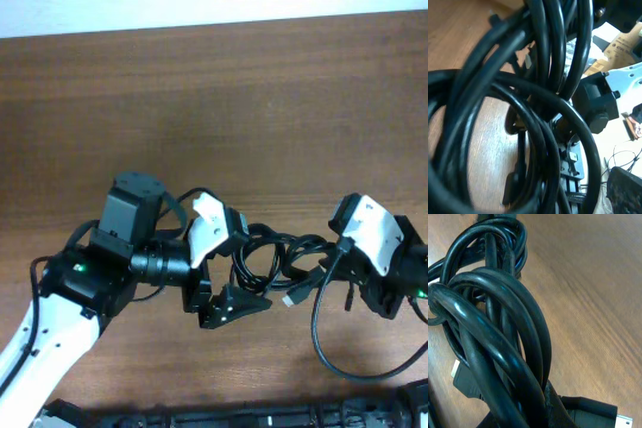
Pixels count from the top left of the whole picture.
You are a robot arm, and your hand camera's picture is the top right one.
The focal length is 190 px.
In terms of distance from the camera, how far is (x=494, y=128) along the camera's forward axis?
1.271 feet

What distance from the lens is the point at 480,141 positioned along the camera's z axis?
35.4 cm

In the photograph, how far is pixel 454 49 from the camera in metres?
0.471

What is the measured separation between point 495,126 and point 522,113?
0.310 metres

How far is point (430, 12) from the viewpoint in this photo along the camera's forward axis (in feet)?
1.688

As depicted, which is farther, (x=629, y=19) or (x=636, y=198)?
(x=629, y=19)

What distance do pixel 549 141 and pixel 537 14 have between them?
6.1cm

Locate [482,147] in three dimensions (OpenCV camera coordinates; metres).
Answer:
(-0.096, 0.074, 0.350)

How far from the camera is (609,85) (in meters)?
0.331

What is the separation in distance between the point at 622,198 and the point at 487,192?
0.266m

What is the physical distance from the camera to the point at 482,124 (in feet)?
1.245

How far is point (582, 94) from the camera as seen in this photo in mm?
338

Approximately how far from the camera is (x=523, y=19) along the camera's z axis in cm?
8.4

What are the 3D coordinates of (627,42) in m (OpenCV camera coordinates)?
(1.127, -0.791, 2.454)

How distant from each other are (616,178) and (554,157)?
0.030m

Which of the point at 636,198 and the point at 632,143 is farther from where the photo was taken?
the point at 632,143
